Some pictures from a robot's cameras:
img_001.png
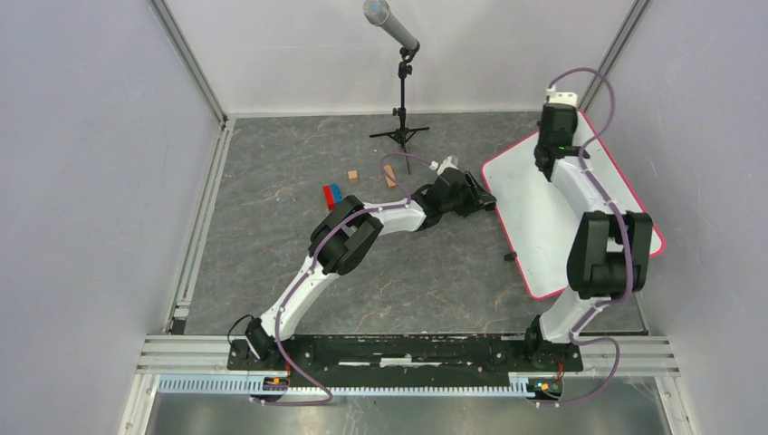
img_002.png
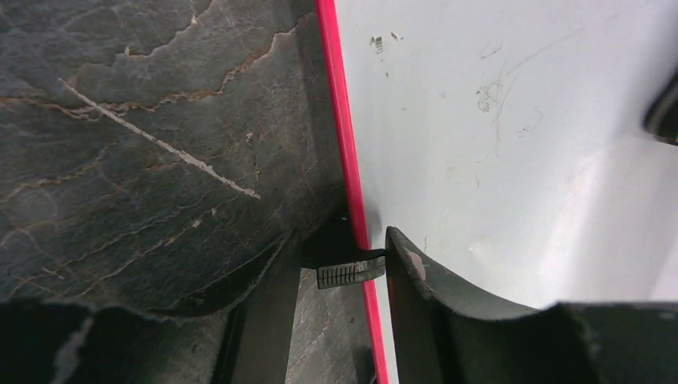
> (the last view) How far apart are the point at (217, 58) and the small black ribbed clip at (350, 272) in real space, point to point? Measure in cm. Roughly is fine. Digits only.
9
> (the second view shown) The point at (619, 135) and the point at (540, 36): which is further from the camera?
point at (619, 135)
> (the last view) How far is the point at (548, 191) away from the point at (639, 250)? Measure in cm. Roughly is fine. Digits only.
12
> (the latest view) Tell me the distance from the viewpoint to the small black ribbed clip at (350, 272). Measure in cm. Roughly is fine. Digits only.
14
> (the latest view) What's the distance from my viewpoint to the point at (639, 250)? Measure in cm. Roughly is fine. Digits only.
24
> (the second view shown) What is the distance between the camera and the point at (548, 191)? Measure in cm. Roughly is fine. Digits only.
18
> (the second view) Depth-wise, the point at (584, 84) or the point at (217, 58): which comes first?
point at (217, 58)
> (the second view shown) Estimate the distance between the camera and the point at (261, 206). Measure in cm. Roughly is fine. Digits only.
13
